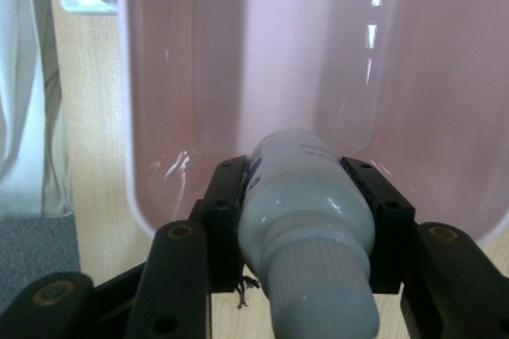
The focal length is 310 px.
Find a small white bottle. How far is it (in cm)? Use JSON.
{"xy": [306, 229], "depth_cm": 6.5}
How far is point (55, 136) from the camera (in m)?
0.252
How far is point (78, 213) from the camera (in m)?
0.243
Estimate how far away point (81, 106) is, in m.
0.217
